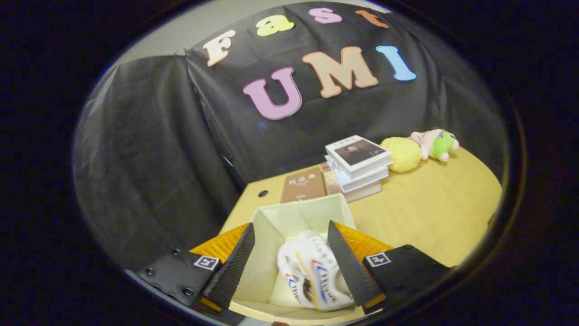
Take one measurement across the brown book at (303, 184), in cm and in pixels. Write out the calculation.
Real size ≈ 15.5 cm
Endpoints: (283, 189), (323, 181)
Size in the image = √((323 − 283)² + (189 − 181)²) = 41 px
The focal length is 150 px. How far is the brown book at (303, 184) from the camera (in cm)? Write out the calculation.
Distance = focal length × real size / size in the image = 150 × 15.5 / 41 = 56.7 cm
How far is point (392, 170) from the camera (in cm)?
43.9
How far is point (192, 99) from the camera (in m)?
0.705
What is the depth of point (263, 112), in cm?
79.3
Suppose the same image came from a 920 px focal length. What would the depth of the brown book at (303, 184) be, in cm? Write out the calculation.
Distance = focal length × real size / size in the image = 920 × 15.5 / 41 = 347.8 cm
